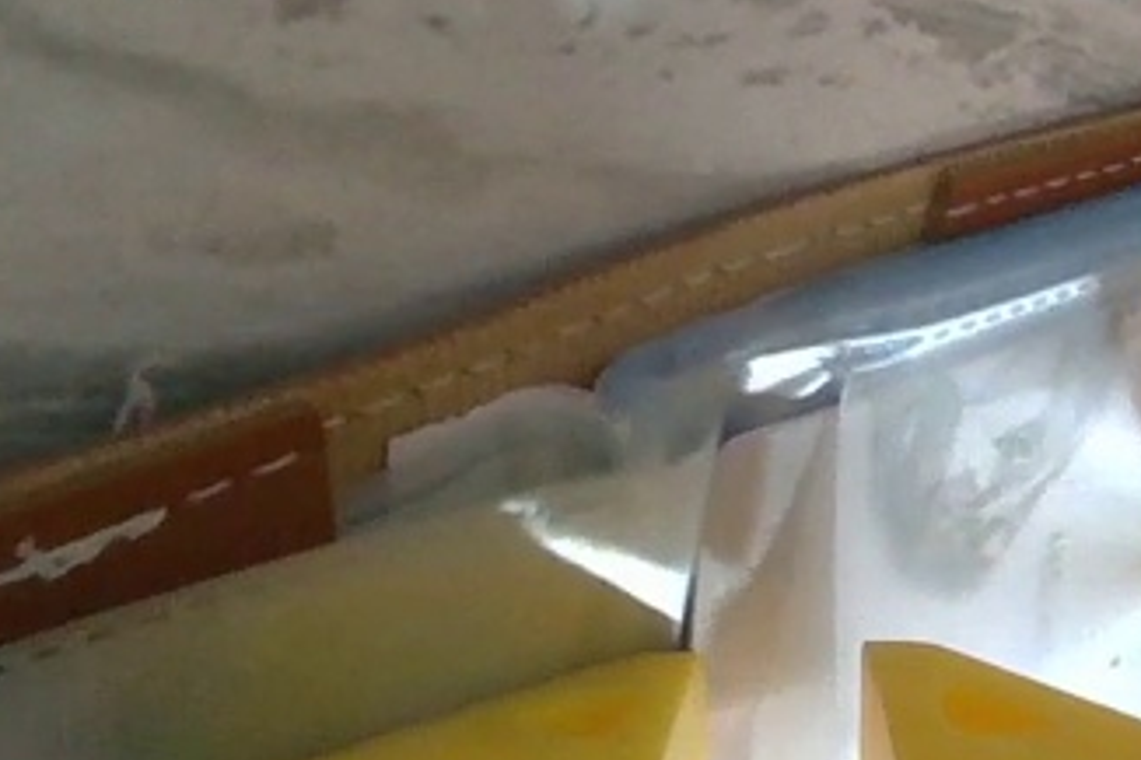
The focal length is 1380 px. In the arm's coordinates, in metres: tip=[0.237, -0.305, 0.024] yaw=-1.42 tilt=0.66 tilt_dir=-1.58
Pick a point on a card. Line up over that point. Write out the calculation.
Card: pixel (992, 457)
Going straight down, the gripper lands at: (757, 700)
Gap right in the picture ≈ 0.022 m
Gap up in the picture ≈ 0.011 m
Picture right, in the arm's axes = (cos(yaw), sin(yaw)) = (cos(-1.42), sin(-1.42)) = (0.150, -0.989)
Picture up, in the arm's axes = (-sin(yaw), cos(yaw)) = (0.989, 0.150)
Move = gap right · picture right + gap up · picture up = 0.022 · (0.150, -0.989) + 0.011 · (0.989, 0.150) = (0.014, -0.020) m
Goal = tip + move = (0.237, -0.305) + (0.014, -0.020) = (0.251, -0.325) m
Distance to move = √(0.014² + (-0.020)²) = 0.024 m
Already lined up (within 0.02 m)? 0.024 ≥ 0.02, so no
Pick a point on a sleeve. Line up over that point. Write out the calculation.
Sleeve: pixel (792, 520)
Going straight down, the gripper lands at: (757, 700)
Gap right in the picture ≈ 0.004 m
Gap up in the picture ≈ 0.015 m
Picture right, in the arm's axes = (cos(yaw), sin(yaw)) = (cos(-1.42), sin(-1.42)) = (0.150, -0.989)
Picture up, in the arm's axes = (-sin(yaw), cos(yaw)) = (0.989, 0.150)
Move = gap right · picture right + gap up · picture up = 0.004 · (0.150, -0.989) + 0.015 · (0.989, 0.150) = (0.015, -0.002) m
Goal = tip + move = (0.237, -0.305) + (0.015, -0.002) = (0.252, -0.307) m
Distance to move = √(0.015² + (-0.002)²) = 0.015 m
Already lined up (within 0.02 m)? 0.015 < 0.02, so yes
